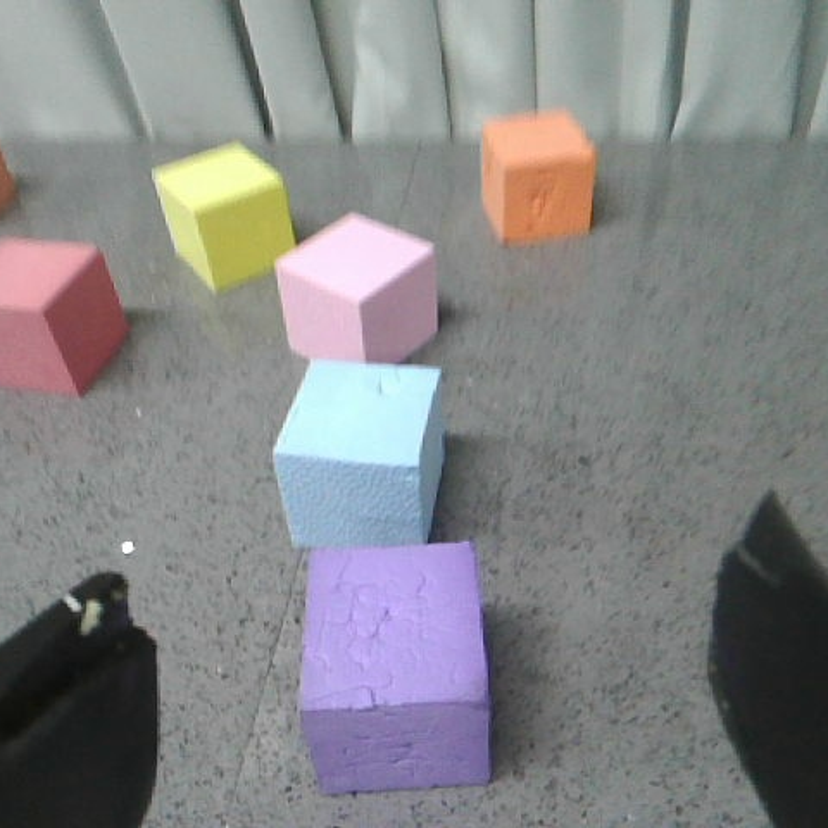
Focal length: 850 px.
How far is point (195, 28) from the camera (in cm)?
64.9
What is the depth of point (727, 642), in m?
0.11
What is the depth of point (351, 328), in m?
0.43
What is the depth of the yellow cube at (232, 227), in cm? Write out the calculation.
Actual span: about 8.6 cm
Edge pixels: (208, 150), (249, 278)
Span in the image = sqrt((249 - 208)^2 + (278 - 150)^2) = 134 px
Depth = focal length * actual span / span in the image = 850 * 8.6 / 134 = 54.6 cm
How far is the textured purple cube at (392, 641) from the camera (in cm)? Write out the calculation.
Actual span: about 8.0 cm
Edge pixels: (388, 547), (399, 787)
Span in the image = sqrt((399 - 388)^2 + (787 - 547)^2) = 240 px
Depth = focal length * actual span / span in the image = 850 * 8.0 / 240 = 28.3 cm
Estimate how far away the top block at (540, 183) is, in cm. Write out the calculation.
Actual span: about 8.1 cm
Edge pixels: (537, 115), (543, 239)
Span in the image = sqrt((543 - 537)^2 + (239 - 115)^2) = 124 px
Depth = focal length * actual span / span in the image = 850 * 8.1 / 124 = 55.5 cm
